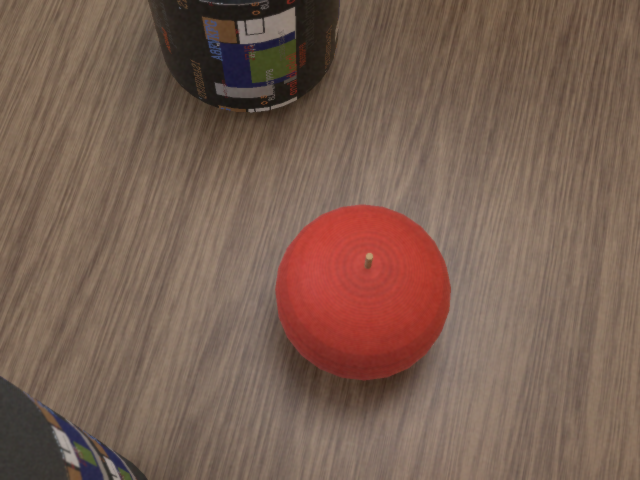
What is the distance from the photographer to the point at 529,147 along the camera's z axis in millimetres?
409

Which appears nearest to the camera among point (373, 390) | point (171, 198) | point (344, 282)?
point (344, 282)

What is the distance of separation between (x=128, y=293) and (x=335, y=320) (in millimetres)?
107

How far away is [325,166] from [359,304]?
104mm

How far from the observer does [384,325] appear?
1.045 ft

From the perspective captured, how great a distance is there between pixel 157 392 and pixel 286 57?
0.149m

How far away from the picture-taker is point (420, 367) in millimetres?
372

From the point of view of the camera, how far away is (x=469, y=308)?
15.00 inches

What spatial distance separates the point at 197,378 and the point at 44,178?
0.116 metres

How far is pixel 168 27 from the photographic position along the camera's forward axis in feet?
1.195

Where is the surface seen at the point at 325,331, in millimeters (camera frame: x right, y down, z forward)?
(2, 33, 322)

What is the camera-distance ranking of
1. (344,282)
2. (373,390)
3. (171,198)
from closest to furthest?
(344,282), (373,390), (171,198)

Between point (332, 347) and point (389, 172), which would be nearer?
point (332, 347)

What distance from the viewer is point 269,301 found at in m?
0.381

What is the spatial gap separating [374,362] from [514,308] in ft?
0.279

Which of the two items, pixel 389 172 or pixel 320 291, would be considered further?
pixel 389 172

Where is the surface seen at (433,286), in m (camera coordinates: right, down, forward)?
(0.042, 0.017, 0.328)

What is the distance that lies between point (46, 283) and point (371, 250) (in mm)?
149

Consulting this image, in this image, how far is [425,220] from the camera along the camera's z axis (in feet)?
1.296

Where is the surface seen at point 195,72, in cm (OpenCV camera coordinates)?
(-5.4, -7.2, 38.5)

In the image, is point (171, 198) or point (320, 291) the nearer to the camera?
point (320, 291)

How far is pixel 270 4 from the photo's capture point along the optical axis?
1.094 ft

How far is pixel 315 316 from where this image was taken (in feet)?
1.059
